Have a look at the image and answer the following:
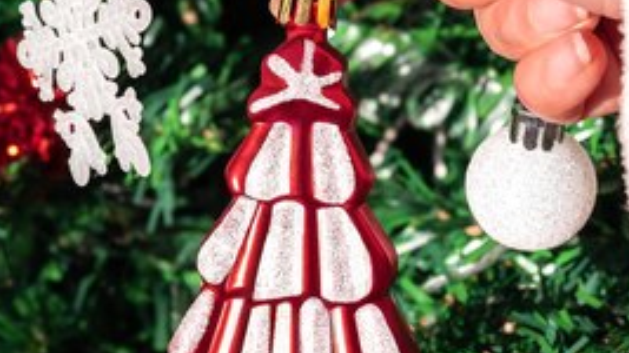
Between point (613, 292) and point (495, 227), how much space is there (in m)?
0.13

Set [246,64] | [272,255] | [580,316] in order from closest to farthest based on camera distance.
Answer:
[272,255] → [580,316] → [246,64]

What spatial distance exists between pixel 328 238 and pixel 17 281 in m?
0.31

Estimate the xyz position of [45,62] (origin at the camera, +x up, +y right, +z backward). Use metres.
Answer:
(0.04, -0.09, -0.45)

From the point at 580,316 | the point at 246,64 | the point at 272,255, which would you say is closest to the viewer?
the point at 272,255

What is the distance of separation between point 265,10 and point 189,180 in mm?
102

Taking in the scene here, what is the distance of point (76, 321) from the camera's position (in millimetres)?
688

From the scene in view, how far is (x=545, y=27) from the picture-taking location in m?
0.45

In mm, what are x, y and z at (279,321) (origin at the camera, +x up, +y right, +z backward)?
(-47, -11, -430)

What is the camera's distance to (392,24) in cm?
65

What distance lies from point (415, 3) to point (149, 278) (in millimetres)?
203

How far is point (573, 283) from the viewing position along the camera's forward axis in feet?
1.84

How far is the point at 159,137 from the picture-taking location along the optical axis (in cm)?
62

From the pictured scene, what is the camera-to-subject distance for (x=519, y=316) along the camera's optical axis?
0.55 meters

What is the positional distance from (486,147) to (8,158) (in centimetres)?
29

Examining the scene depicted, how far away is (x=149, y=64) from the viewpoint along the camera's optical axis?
2.15 feet

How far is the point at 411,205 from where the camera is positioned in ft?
1.98

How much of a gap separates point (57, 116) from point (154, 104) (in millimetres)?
176

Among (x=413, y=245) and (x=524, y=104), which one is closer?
(x=524, y=104)

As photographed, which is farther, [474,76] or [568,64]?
[474,76]

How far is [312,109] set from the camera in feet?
1.41

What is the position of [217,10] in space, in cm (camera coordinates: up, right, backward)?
(9, -5, -67)
